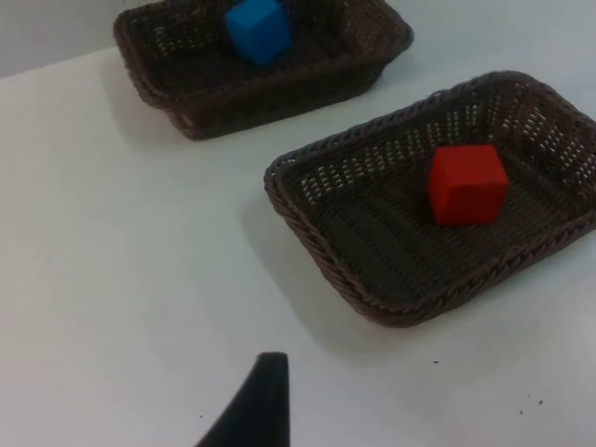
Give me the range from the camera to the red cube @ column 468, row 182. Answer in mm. About 469 millimetres.
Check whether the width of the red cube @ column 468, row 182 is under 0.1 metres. yes
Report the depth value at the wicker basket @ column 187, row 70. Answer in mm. The camera is 658 millimetres from the wicker basket @ column 187, row 70.
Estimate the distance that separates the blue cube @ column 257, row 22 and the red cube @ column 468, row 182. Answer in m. ~0.305 metres
